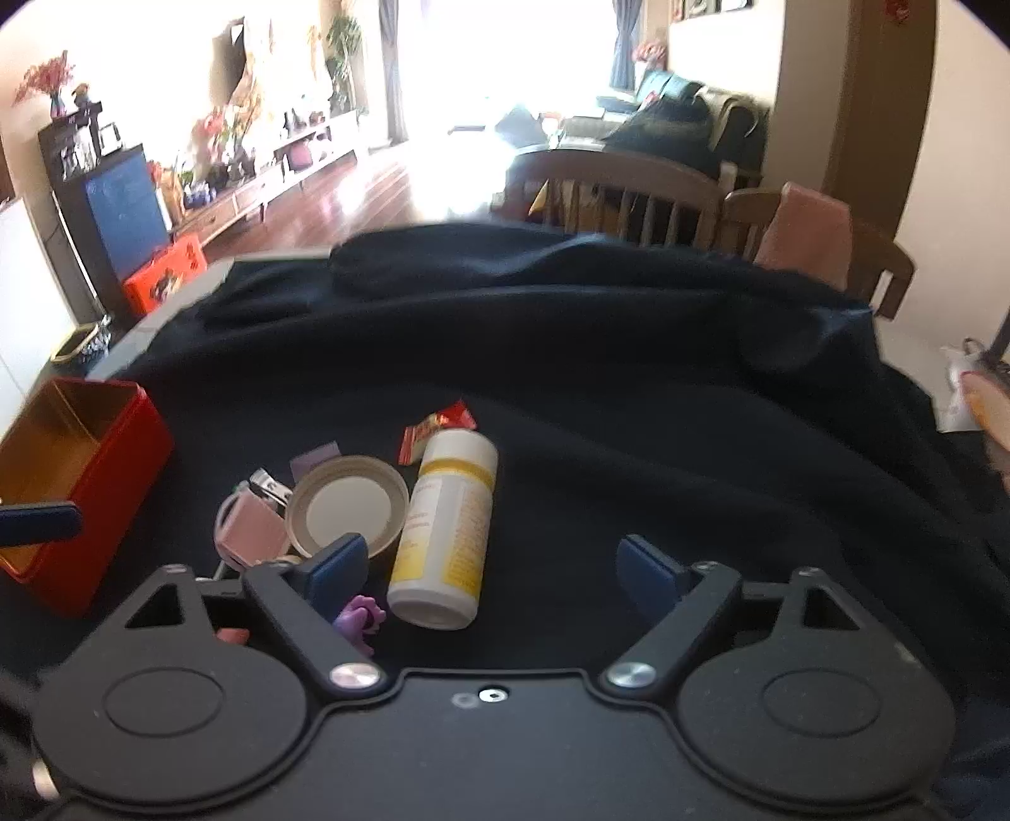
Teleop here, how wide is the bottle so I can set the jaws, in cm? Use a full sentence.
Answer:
The bottle is approximately 4.3 cm in width.
